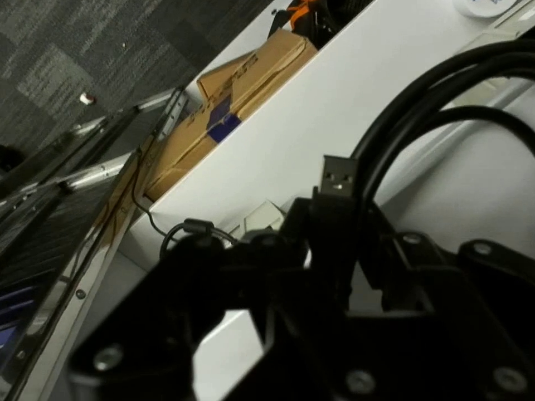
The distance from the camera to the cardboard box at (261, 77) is 58 centimeters.
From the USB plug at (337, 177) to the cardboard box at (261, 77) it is 46 centimeters.
